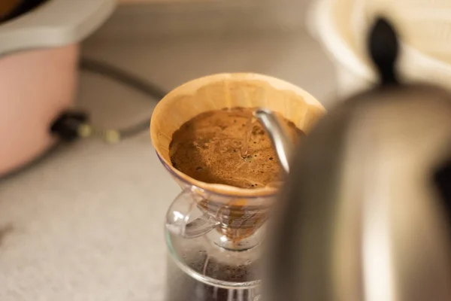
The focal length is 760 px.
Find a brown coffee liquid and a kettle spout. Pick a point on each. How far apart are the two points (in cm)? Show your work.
Brown coffee liquid: at (225, 148), depth ≈ 52.8 cm
Kettle spout: at (276, 135), depth ≈ 45.3 cm
Gap in the image plane ≈ 3.2 cm
Depth gap = 52.8 - 45.3 = 7.5 cm
Distance = sqrt(gap in the image plane^2 + depth gap^2) = sqrt(3.2^2 + 7.5^2) = 8.2 cm
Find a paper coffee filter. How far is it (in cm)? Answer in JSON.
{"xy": [228, 98], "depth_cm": 54.0}
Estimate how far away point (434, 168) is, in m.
0.377
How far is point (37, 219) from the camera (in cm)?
65.1
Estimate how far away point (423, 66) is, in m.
0.487
